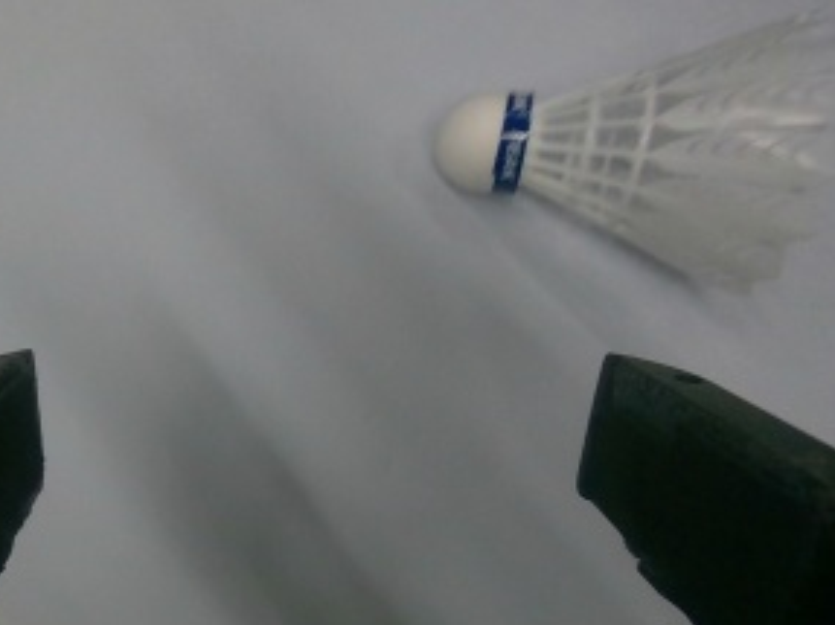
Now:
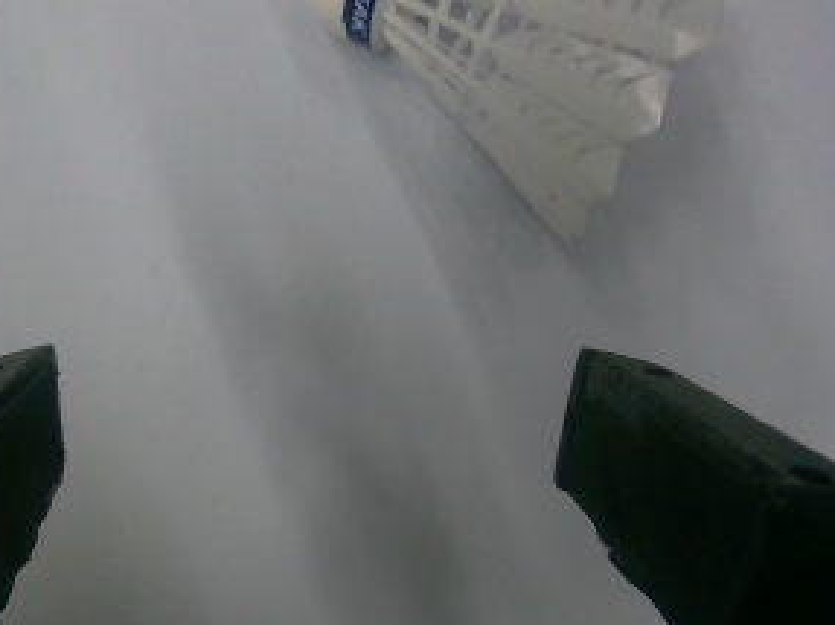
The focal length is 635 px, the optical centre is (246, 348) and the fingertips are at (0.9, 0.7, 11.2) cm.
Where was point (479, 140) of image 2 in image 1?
[633, 242]
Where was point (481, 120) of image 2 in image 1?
[645, 214]
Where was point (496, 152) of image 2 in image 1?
[653, 243]
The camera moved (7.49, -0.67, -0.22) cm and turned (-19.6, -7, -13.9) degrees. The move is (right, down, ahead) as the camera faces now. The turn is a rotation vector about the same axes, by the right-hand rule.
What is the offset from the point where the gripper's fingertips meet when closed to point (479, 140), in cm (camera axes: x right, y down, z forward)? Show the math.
Same point in image 1: (633, 242)
Lens distortion: small
With the camera's turn undone = (633, 242) rotated by (19.6, 7, 13.9) degrees = (844, 108)
Parallax in x = 844 − 479 = 365 px
Pixels from centre = 844 − 246 = 598 px
Depth = (focal length × move right − pixels from centre × move ahead) ÷ parallax = (635 × 7.49 − 598 × (-0.22)) ÷ 365 = (4756.15 − (-131.56)) ÷ 365 = 4887.71 ÷ 365 = 13.4 cm
Right of the camera = (x − centre x) × depth ÷ focal length = (479 − 246) × 13.4 ÷ 635 = 4.9 cm
Down from the camera = (y − centre y) × depth ÷ focal length = (140 − 348) × 13.4 ÷ 635 = -4.4 cm
From the fingertips = (right, down, depth) − fingertips = (4.9, -4.4, 13.4) − (0.9, 0.7, 11.2) = (4.0, -5.1, 2.2) cm
If I closed now, would that point be between the fingertips? no
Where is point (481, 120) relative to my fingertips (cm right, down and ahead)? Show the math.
Same point in image 1: (645, 214)
Lens distortion: small
With the camera's turn undone = (645, 214) rotated by (19.6, 7, 13.9) degrees = (878, 76)
Parallax in x = 878 − 481 = 397 px
Pixels from centre = 878 − 246 = 632 px
Depth = (focal length × move right − pixels from centre × move ahead) ÷ parallax = (635 × 7.49 − 632 × (-0.22)) ÷ 397 = (4756.15 − (-139.04)) ÷ 397 = 4895.19 ÷ 397 = 12.3 cm
Right of the camera = (x − centre x) × depth ÷ focal length = (481 − 246) × 12.3 ÷ 635 = 4.6 cm
Down from the camera = (y − centre y) × depth ÷ focal length = (120 − 348) × 12.3 ÷ 635 = -4.4 cm
From the fingertips = (right, down, depth) − fingertips = (4.6, -4.4, 12.3) − (0.9, 0.7, 11.2) = (3.7, -5.1, 1.1) cm
If I closed now, would that point be between the fingertips? no
